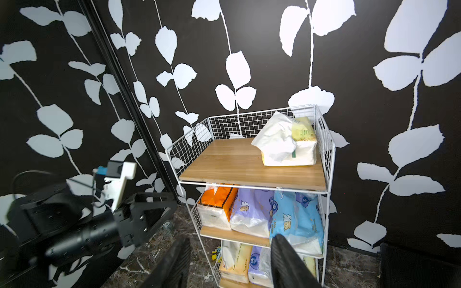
Input: Which is it in the photo: is the light blue pack at (296, 221) to the left or to the right of the orange pack at (220, 200)?
[A] left
[B] right
Output: [B] right
Input: Would the fingertips overshoot the level of the orange pack at (220, 200) were the gripper moved 50 centimetres forward along its axis?
[A] Yes
[B] No
Output: [A] Yes
Input: Does 10 centimetres of forward motion overshoot the light blue pack at (296, 221), in terms of where the gripper's fingertips end up?
[A] Yes
[B] No
Output: [B] No
